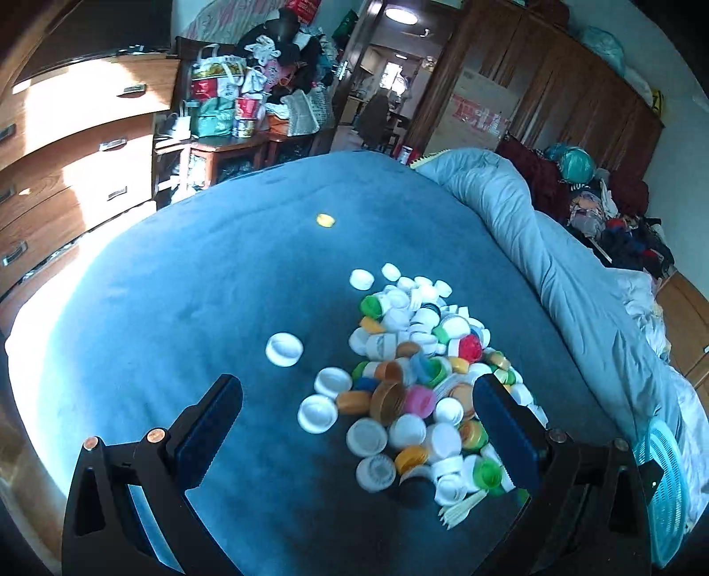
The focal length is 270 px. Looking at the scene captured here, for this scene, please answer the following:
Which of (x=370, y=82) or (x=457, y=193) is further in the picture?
(x=370, y=82)

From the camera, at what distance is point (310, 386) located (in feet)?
0.760

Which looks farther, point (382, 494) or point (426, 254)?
point (426, 254)

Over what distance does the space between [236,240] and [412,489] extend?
1.161 ft

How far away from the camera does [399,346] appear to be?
27.1 cm

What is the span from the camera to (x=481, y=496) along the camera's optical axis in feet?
0.601

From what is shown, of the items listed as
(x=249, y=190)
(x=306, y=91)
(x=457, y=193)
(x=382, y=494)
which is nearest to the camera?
(x=382, y=494)

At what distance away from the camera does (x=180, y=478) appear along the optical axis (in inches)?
2.04

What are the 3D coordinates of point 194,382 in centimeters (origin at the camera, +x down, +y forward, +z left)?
(6.8, 19.0, 13.2)

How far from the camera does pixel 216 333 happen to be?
0.234 m

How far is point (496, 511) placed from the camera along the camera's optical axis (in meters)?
0.177

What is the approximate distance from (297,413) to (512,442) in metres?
0.178

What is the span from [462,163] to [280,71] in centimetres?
112.6

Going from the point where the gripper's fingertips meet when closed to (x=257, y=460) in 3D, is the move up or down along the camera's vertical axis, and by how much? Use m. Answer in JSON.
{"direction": "down", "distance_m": 0.083}

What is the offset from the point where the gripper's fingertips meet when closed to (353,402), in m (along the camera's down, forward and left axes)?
(0.048, 0.077, 0.001)

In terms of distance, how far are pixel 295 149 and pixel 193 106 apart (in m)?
0.749

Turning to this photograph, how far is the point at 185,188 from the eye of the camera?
98.6 cm

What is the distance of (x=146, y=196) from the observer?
2.491 feet

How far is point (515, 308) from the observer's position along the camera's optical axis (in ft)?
1.703

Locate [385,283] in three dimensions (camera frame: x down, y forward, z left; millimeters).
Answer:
(-24, 396, -45)

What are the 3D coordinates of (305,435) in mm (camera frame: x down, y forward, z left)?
(107, 195, 40)

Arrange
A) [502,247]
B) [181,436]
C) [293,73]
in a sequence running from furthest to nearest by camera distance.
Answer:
[293,73], [502,247], [181,436]

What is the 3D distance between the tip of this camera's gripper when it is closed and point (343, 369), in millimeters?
132

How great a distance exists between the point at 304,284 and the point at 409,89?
4.413 metres

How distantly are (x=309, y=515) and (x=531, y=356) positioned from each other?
448 mm

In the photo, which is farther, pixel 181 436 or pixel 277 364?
pixel 277 364

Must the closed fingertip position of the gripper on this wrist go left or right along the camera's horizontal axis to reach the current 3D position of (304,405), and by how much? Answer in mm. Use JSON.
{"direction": "left", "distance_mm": 40}
